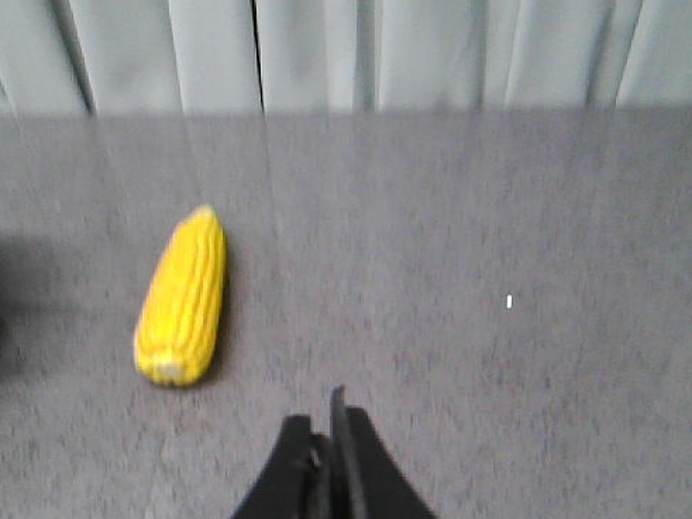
Does moving the corn to the image centre require increasing its x-coordinate?
[A] yes
[B] no
A
If a perception system reported the corn's side relative to the gripper in the camera view without error, which side would it report, left or right?
[A] left
[B] right
A
